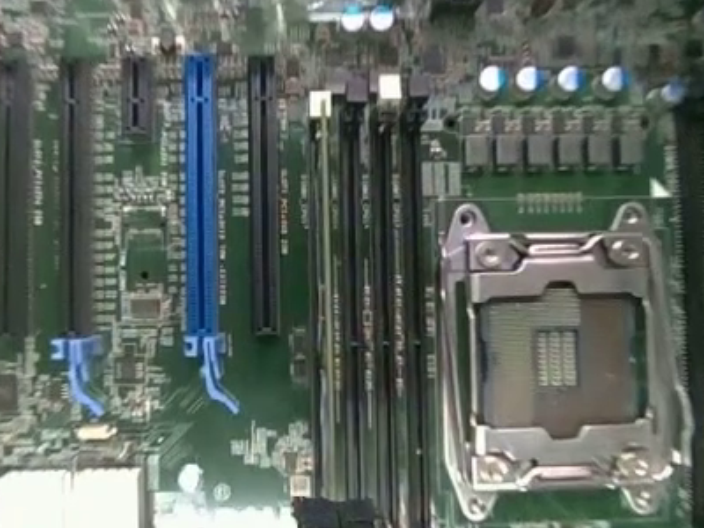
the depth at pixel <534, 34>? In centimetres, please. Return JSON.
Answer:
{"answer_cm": 24.0}
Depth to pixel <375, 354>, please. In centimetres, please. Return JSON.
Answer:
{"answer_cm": 22.7}
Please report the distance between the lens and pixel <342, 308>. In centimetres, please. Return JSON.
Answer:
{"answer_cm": 22.7}
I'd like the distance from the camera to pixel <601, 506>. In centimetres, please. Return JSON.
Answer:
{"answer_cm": 23.3}
